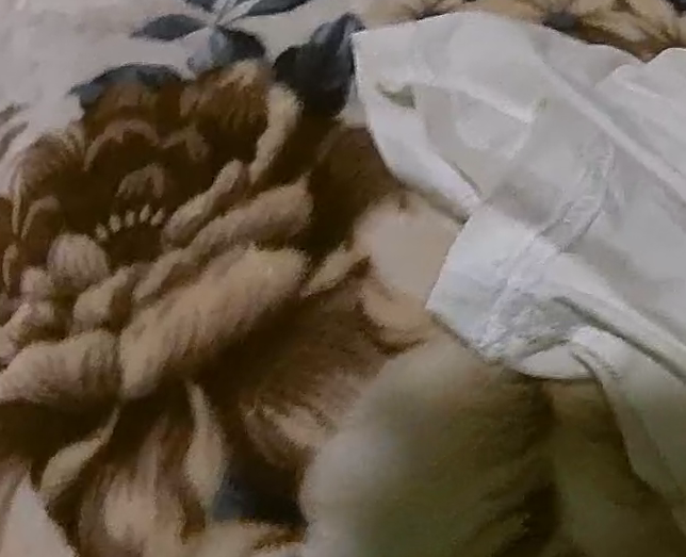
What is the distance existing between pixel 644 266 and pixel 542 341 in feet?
0.099

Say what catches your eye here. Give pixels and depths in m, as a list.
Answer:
- floral blanket [101, 296]: 0.172 m

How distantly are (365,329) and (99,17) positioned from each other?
17.5 cm

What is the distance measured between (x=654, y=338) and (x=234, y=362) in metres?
0.099

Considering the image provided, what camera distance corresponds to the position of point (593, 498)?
0.455 ft

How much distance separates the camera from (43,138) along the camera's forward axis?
0.681 ft

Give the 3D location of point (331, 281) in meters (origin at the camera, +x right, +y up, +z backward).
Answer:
(-0.003, -0.001, -0.167)

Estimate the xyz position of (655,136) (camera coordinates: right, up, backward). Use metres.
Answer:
(0.094, 0.048, -0.182)

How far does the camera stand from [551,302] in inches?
5.53

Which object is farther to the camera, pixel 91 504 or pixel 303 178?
pixel 303 178

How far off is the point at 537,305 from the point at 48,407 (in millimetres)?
124

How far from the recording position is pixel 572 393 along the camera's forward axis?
0.150m

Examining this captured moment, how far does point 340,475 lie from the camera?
14.4cm

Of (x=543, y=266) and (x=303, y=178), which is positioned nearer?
(x=543, y=266)

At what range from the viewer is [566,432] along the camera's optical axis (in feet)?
0.480

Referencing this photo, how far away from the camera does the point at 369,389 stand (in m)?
0.154

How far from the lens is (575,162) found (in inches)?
6.06
